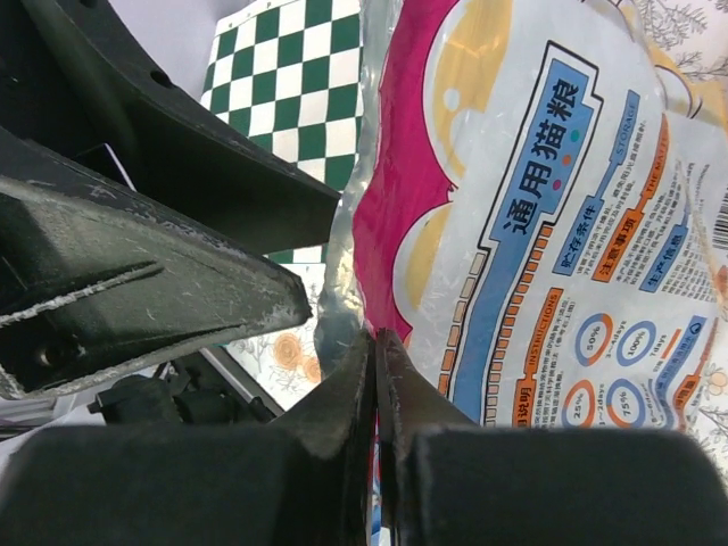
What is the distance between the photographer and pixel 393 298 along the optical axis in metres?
0.140

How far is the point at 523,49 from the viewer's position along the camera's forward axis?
0.132 meters

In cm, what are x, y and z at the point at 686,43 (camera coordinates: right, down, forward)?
(23.7, -16.8, 35.2)

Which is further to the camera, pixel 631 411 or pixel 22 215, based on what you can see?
pixel 631 411

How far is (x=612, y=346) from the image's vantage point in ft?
0.655

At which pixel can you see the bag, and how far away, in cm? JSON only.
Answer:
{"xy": [576, 228], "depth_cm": 16.3}

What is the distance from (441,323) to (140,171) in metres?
0.110

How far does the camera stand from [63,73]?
0.151 m

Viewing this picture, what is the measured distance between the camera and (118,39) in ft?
0.527

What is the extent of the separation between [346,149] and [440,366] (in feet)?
1.278

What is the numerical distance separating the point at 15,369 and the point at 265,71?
517 mm

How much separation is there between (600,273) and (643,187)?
3.4 cm

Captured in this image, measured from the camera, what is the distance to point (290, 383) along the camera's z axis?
529 mm

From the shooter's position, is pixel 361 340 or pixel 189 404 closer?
pixel 361 340

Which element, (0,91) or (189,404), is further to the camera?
(189,404)

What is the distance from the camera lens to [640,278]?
19.1cm

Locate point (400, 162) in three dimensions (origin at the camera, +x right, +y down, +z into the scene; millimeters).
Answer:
(10, -30, 131)

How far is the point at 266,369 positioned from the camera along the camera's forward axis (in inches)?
21.60
